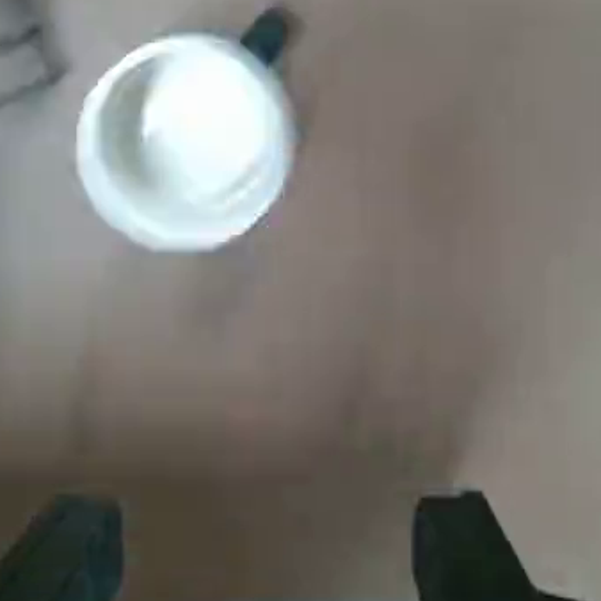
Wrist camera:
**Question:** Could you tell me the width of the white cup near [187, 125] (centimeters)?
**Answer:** Somewhere near 9.8 centimeters.

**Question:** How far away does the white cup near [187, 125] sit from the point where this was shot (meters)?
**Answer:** Its depth is about 0.393 meters.

